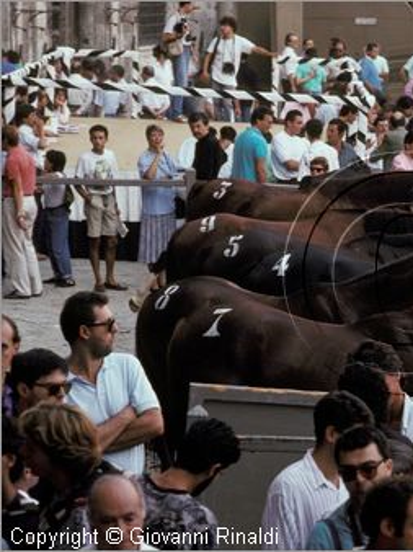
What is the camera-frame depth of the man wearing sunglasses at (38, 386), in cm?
1025.8
